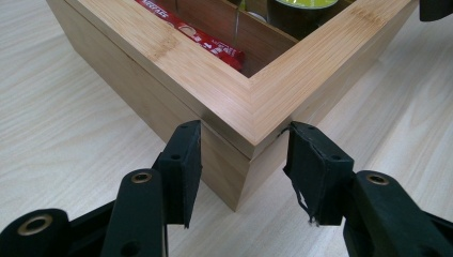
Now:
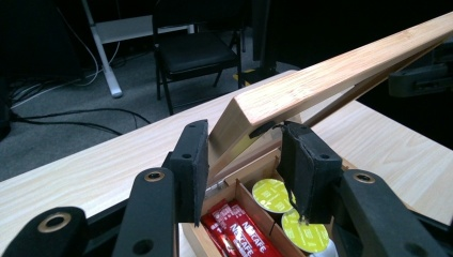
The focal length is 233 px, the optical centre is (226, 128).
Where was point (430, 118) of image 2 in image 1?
out of view
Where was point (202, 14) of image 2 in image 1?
out of view
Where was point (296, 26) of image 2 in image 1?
out of view
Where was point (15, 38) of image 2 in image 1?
out of view
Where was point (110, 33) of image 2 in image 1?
out of view
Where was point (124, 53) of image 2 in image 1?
out of view
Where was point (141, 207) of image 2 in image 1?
on the gripper
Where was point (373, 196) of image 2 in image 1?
on the gripper
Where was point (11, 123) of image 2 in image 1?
out of view
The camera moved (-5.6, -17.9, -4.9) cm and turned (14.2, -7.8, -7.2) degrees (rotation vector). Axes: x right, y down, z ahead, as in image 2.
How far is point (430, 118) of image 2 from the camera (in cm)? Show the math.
Same point in image 1: out of view, so can't triangulate
Depth ≈ 80.1 cm
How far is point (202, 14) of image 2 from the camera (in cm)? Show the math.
Same point in image 1: out of view, so can't triangulate
Depth ≈ 106.1 cm
